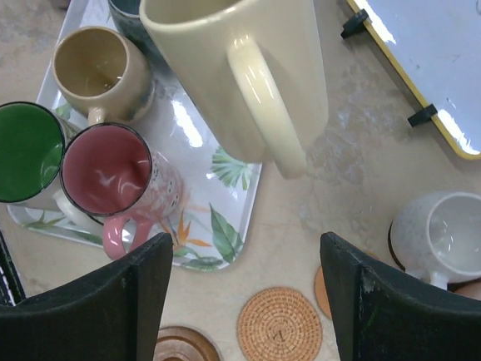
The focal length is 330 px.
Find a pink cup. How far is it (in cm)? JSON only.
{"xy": [118, 180], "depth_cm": 33.6}
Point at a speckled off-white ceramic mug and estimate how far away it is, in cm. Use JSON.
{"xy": [448, 236], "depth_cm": 38.0}
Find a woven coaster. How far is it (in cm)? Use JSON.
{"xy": [279, 324], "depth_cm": 37.9}
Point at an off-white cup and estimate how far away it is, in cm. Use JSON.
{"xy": [245, 57], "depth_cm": 12.9}
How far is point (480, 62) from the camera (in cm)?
36.0
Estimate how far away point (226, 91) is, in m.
0.157
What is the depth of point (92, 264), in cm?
40.6
